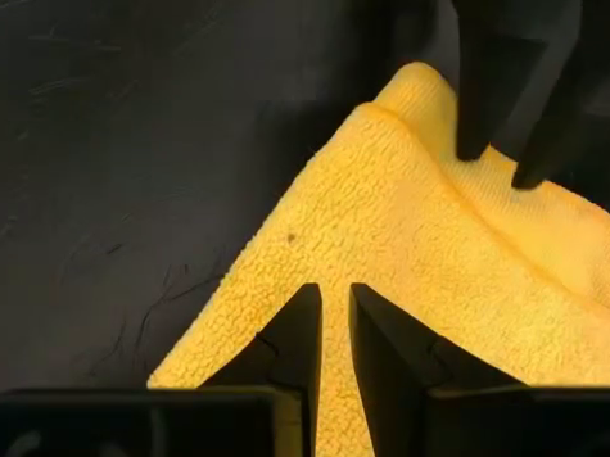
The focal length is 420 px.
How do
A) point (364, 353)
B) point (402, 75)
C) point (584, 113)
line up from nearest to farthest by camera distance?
point (364, 353) → point (584, 113) → point (402, 75)

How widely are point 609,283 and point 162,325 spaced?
0.628 ft

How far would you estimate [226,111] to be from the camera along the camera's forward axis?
17.7 cm

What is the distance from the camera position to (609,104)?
0.473 feet

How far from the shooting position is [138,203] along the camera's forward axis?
15.7cm

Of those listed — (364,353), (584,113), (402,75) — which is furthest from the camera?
(402,75)

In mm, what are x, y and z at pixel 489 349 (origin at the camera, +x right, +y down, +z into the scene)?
(74, 49, 166)

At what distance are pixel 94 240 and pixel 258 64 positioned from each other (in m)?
0.103

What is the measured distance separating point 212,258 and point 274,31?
0.111 metres

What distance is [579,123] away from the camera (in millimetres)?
147

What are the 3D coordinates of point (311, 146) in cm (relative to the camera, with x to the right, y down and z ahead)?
(0.3, -3.6, 18.2)

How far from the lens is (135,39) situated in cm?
17.5

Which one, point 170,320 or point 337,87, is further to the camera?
point 337,87

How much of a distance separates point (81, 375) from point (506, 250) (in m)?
0.170

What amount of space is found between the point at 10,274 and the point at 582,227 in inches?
9.21

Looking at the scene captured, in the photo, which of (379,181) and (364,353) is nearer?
(364,353)

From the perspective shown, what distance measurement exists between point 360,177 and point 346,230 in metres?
0.021

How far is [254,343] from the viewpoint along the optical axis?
72mm

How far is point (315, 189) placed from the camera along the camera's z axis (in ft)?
0.507

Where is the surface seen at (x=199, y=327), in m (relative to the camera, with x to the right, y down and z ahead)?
(-0.036, 0.034, 0.140)

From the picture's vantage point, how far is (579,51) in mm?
132

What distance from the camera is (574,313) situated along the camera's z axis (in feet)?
0.573
